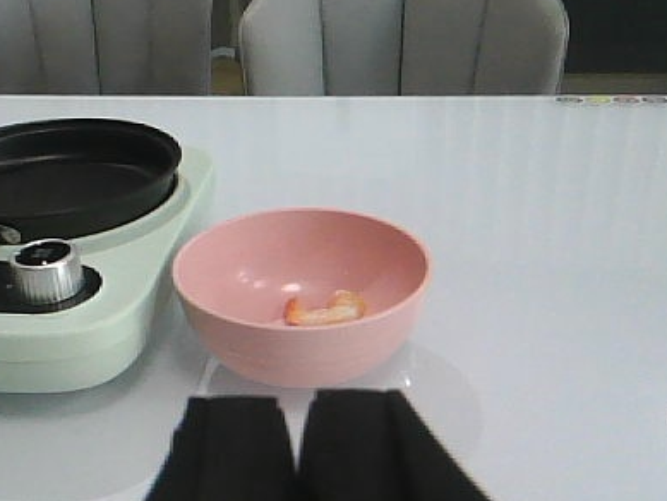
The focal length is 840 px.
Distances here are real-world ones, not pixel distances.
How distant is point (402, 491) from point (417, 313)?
1.037 ft

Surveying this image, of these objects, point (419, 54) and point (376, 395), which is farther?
point (419, 54)

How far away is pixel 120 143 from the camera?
568mm

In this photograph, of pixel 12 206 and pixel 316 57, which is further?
pixel 316 57

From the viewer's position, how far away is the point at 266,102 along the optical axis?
0.88 metres

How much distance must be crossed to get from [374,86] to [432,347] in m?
0.92

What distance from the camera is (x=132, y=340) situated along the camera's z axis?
1.305ft

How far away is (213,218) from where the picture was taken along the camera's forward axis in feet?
2.04

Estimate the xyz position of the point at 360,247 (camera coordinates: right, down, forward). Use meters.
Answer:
(0.015, -0.002, 0.482)

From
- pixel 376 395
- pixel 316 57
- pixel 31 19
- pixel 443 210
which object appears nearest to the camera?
pixel 376 395

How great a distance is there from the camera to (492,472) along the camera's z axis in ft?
1.25

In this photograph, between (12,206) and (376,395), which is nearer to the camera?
(376,395)

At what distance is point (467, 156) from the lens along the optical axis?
0.73 m

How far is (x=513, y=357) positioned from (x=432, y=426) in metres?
0.08

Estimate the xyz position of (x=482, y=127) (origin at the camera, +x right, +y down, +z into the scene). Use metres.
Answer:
(0.140, -0.116, 0.803)

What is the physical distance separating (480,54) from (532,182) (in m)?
0.64

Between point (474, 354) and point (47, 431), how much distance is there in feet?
0.74

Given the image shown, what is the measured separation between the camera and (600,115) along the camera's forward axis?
83.1cm

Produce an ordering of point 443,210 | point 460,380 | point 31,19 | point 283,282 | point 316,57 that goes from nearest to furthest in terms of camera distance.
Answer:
point 460,380 → point 283,282 → point 443,210 → point 316,57 → point 31,19

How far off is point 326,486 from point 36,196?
0.46 metres

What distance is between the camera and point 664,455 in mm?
393

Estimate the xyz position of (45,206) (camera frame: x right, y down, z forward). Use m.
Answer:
(-0.174, -0.026, 0.500)

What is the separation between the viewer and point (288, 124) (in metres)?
0.82
